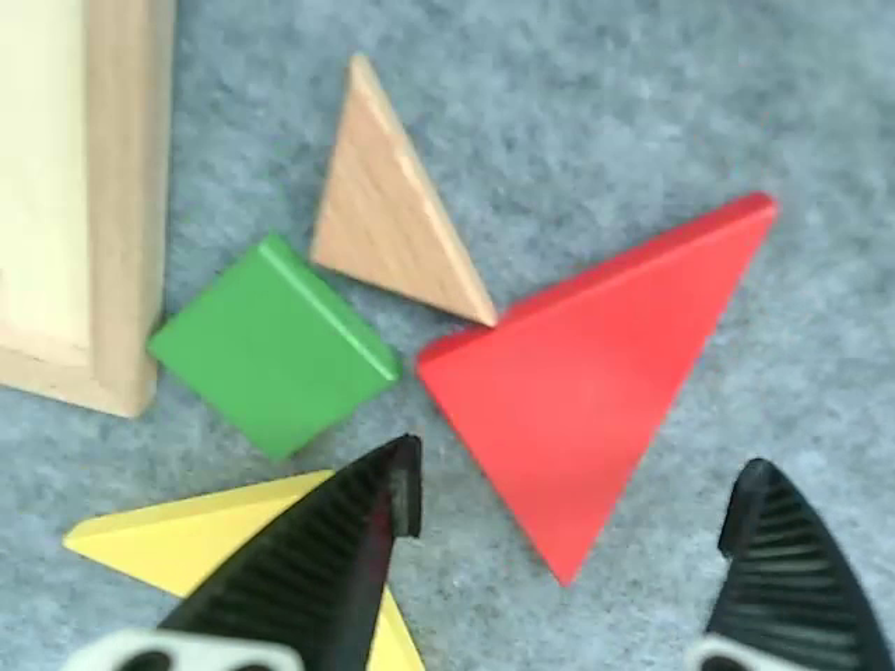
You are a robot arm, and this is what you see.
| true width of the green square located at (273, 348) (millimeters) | 35 |
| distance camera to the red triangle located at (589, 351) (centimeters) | 11.5 |
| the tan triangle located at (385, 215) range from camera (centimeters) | 10.5 |
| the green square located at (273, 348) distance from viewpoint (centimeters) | 11.9 |
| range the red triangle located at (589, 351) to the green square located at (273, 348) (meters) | 0.059 |
